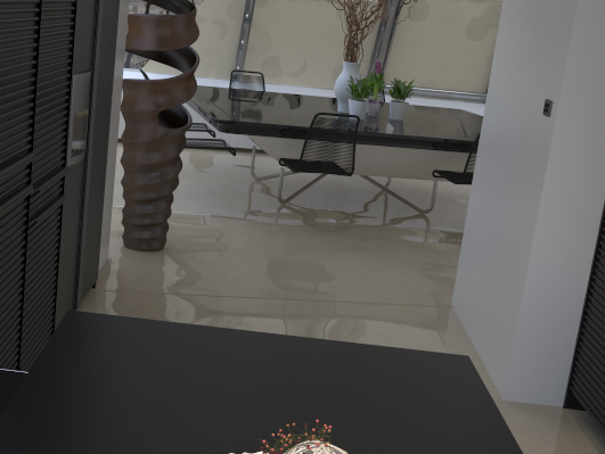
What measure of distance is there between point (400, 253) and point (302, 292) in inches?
58.5

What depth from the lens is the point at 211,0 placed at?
10.7 m

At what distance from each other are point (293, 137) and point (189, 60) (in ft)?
4.68

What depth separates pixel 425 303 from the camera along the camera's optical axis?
608cm

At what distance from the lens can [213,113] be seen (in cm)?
768

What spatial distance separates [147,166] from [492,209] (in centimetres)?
216

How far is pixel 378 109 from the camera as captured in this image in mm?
8887

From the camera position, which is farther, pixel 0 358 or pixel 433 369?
pixel 0 358

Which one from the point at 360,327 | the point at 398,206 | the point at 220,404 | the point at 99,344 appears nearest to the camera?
the point at 220,404

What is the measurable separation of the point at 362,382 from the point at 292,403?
23 cm

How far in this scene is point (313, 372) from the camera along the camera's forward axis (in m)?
2.29

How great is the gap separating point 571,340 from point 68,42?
2568mm

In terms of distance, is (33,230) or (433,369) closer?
(433,369)

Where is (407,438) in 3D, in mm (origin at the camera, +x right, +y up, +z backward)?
(205, -418, -2002)

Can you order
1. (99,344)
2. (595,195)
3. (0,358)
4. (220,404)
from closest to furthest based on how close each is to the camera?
(220,404), (99,344), (0,358), (595,195)

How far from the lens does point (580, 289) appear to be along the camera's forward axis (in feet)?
15.0

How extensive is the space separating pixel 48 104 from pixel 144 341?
1848mm

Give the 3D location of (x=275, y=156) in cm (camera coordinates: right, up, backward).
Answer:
(-22, 56, -806)

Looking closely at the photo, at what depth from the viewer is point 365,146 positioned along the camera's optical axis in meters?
8.02

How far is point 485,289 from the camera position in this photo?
529 cm

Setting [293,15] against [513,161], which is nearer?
[513,161]

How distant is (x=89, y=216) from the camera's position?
5046mm

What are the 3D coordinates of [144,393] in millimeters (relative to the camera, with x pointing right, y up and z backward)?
(-324, -340, -2043)
